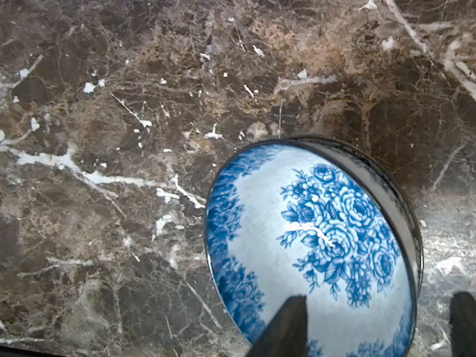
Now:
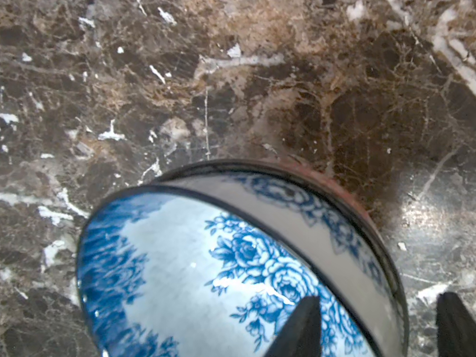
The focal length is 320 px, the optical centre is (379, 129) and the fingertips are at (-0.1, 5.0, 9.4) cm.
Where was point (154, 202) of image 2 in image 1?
[259, 160]
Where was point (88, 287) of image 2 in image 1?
[210, 220]
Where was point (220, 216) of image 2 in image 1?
[291, 185]
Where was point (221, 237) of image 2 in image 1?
[290, 202]
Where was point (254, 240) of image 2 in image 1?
[312, 206]
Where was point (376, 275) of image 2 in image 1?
[407, 222]
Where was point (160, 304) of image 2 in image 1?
[247, 246]
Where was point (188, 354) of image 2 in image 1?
[264, 287]
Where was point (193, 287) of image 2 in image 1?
[268, 238]
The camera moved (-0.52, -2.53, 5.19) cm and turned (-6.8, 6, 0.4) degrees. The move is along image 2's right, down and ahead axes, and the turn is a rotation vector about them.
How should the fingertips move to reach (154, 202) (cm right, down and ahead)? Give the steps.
Match in image 1: (259, 160)
Lens distortion: small
Without the rotation = (259, 160) rotated by (6.8, -6, -0.4) degrees = (220, 123)
Disparity in y = 123 - 202 = -79 px
Pixels from centre = 123 - 129 = -6 px
Depth = (focal length * move down - pixels from centre * move ahead) / disparity = (320 * (-2.53) - (-6) * 5.19) / (-79) = (-809.6 - (-31.14)) / (-79) = -778.46 / (-79) = 9.9 cm
Right of the camera ≈ -7.0 cm
Down from the camera ≈ 2.1 cm
Offset = (right, down, depth) - fingertips = (-7.0, 2.1, 9.9) - (-0.1, 5.0, 9.4) = (-6.9, -2.9, 0.5) cm
Between the fingers? no
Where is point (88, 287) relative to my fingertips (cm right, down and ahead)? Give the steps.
Match in image 1: (210, 220)
Lens distortion: small
Without the rotation = (210, 220) rotated by (6.8, -6, -0.4) degrees = (170, 186)
Disparity in y = 186 - 287 = -101 px
Pixels from centre = 186 - 129 = 57 px
Depth = (focal length * move down - pixels from centre * move ahead) / disparity = (320 * (-2.53) - 57 * 5.19) / (-101) = (-809.6 - 295.83) / (-101) = -1105.43 / (-101) = 10.9 cm
Right of the camera ≈ -10.0 cm
Down from the camera ≈ 5.1 cm
Offset = (right, down, depth) - fingertips = (-10.0, 5.1, 10.9) - (-0.1, 5.0, 9.4) = (-9.9, 0.1, 1.5) cm
Between the fingers? no
